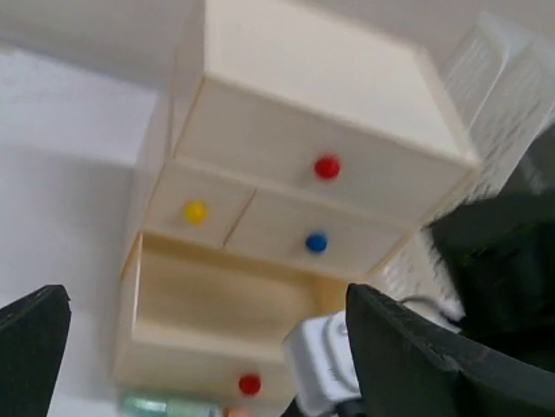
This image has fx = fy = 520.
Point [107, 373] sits 16.4 in from the camera.
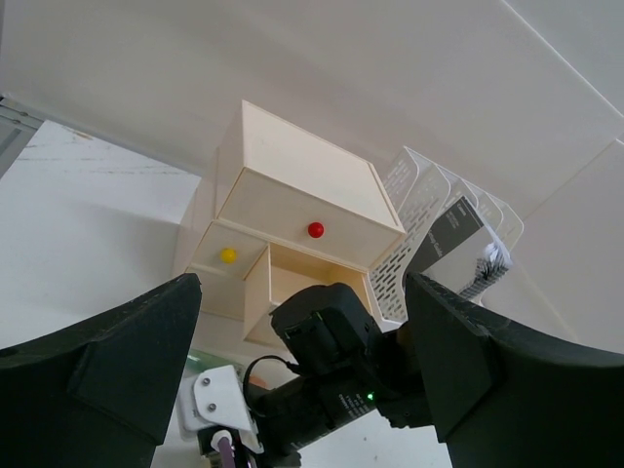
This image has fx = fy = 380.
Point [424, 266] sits 28.8 in from the camera.
